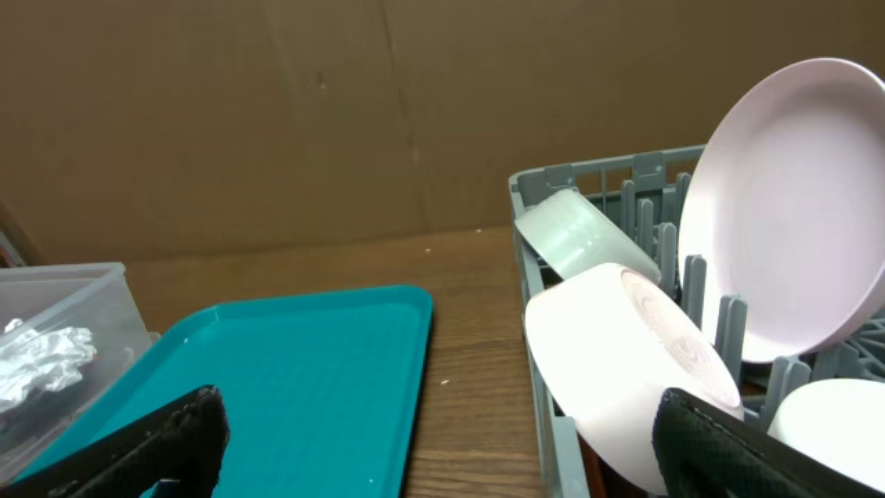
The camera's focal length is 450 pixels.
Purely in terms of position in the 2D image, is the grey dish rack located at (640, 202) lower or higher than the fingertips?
Higher

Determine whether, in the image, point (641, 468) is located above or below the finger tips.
Below

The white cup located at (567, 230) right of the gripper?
Yep

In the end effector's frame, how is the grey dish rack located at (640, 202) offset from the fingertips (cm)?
right: 17.4, down: 5.5, forward: 29.9

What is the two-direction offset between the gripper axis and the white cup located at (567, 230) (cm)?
right: 8.5, down: 4.3

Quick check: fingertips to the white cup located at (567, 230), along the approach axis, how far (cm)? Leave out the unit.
20.7

